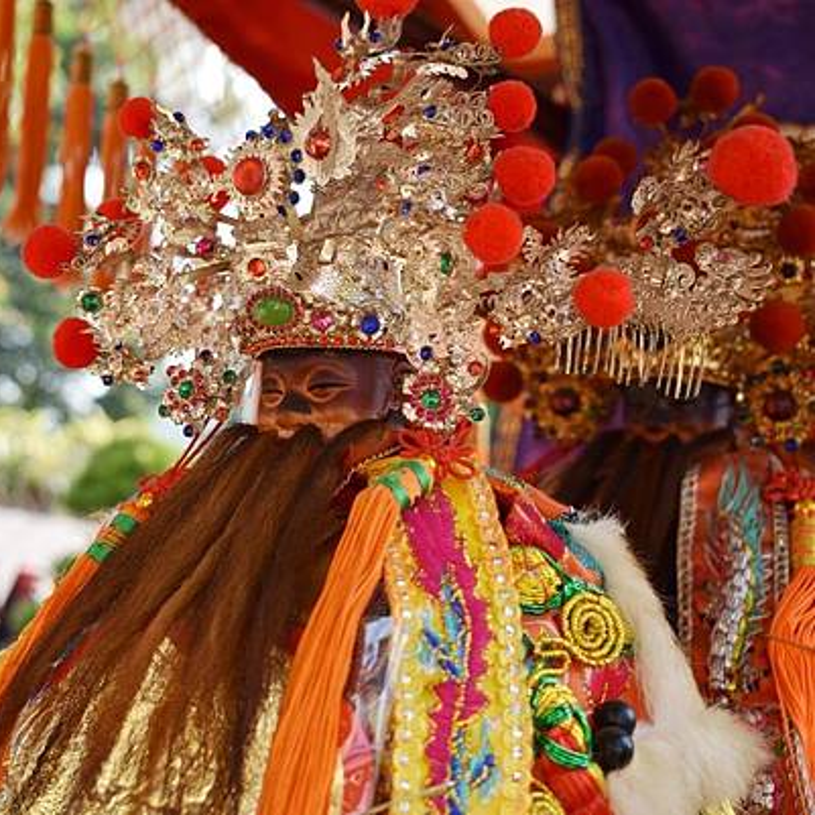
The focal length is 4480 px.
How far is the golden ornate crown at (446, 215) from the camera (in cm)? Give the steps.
Edge pixels: (28, 268), (773, 258)
Actual span ≈ 29.2 cm
Span in the image = √((773 − 28)² + (268 − 258)²) = 745 px
Depth = focal length × actual span ÷ span in the image = 4480 × 29.2 ÷ 745 = 175.6 cm
